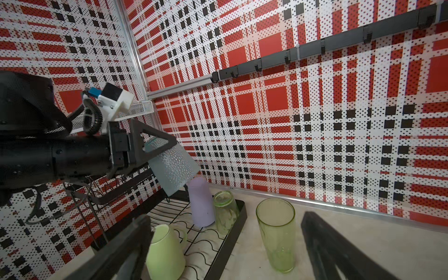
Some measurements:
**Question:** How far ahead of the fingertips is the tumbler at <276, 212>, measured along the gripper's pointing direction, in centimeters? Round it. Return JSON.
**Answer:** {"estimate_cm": 20}

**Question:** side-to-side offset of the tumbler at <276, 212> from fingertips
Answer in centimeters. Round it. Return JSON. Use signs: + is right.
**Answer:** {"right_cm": 12}

